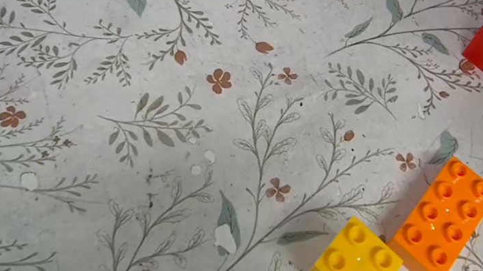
Q: Suppose the orange brick at pixel (437,230) is dragged straight away from the yellow square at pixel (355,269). Which way does it move in the camera's view, right or left?
A: right
Q: To put the yellow square at the image centre by turning the camera, should the camera turn right or left?
A: right
